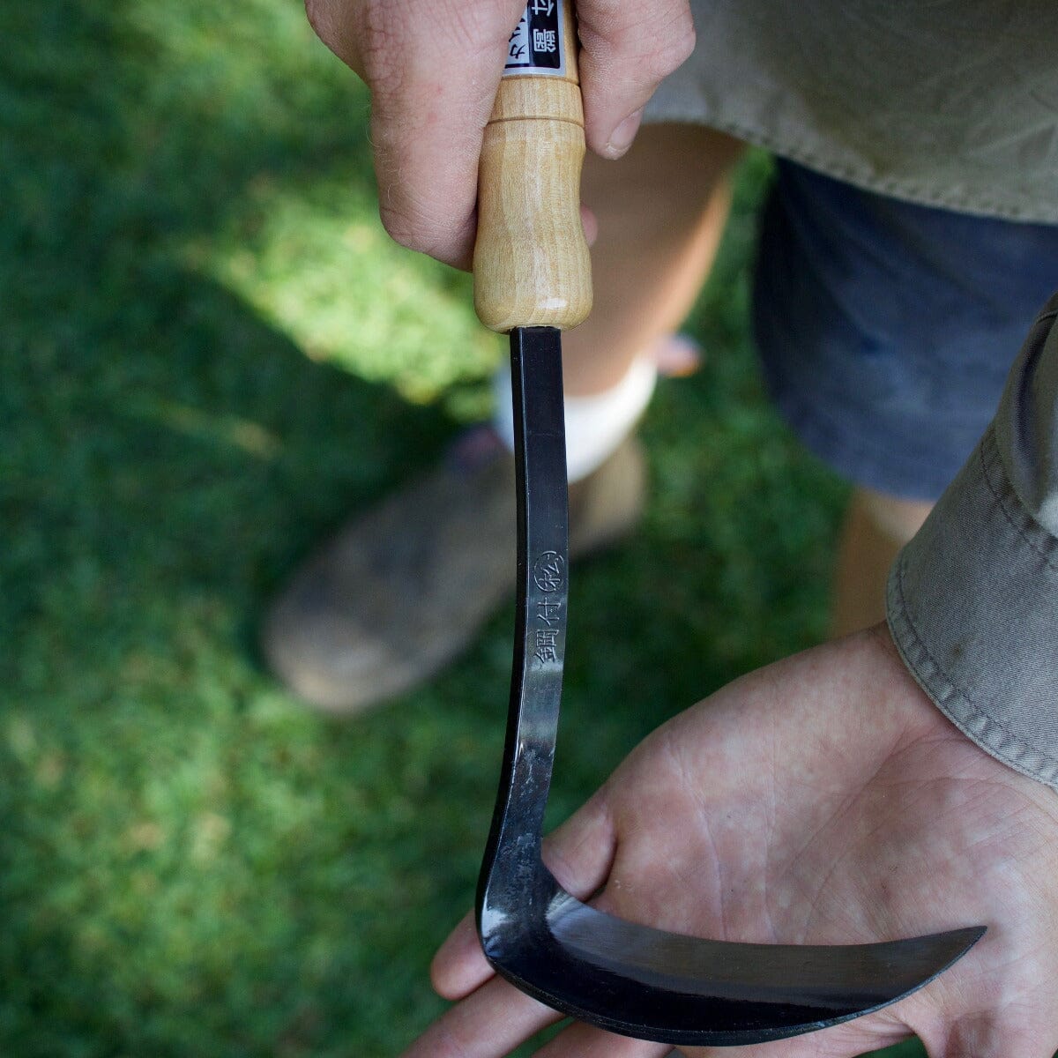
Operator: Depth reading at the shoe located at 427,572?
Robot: 105.7 centimeters
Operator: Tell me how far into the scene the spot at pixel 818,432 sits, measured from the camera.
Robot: 88.5 centimeters
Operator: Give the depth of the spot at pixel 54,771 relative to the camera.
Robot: 99.8 centimeters
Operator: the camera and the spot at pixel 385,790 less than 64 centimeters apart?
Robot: No
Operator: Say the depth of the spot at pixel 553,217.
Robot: 61.9 centimeters
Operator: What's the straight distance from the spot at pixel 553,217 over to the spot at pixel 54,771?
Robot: 54.3 centimeters
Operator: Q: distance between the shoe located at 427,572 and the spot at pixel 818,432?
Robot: 28.8 centimeters
